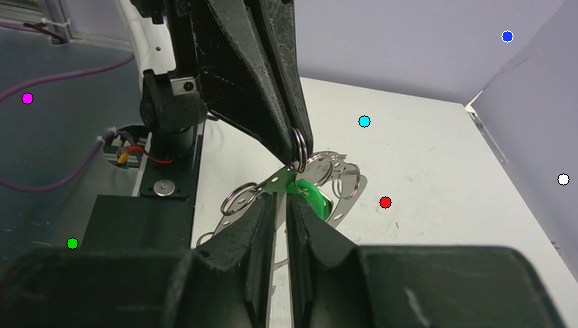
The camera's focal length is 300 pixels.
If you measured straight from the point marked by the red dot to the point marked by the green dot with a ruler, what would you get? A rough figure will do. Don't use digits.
four hundred ninety-two millimetres
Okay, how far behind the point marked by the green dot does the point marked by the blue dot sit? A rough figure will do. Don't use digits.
three hundred twenty-nine millimetres
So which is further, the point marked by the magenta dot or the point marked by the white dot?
the point marked by the white dot
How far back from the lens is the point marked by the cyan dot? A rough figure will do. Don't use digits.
six hundred eighty-three millimetres
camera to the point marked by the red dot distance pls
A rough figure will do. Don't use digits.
five hundred fifty millimetres
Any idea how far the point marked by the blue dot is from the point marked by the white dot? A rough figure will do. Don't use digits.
three hundred fifty-three millimetres
